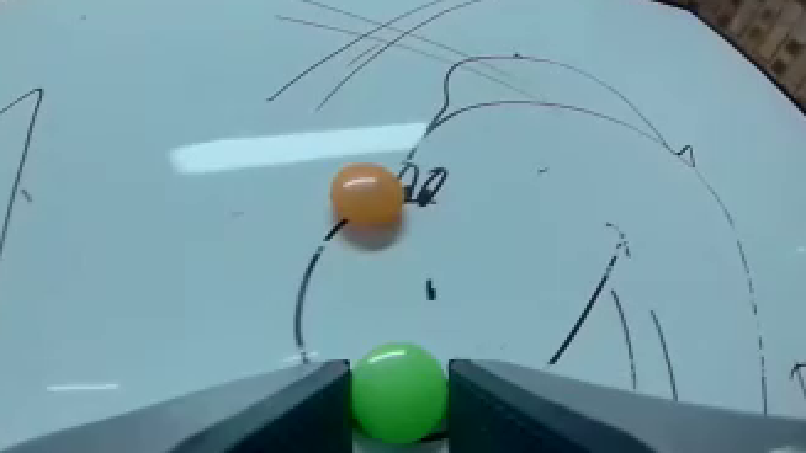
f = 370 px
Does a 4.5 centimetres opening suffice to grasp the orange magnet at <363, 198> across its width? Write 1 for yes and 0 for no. 1
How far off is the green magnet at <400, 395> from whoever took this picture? 11.0 centimetres
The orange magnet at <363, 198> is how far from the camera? 14.2 centimetres
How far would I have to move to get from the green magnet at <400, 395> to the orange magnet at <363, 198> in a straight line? 7.2 centimetres
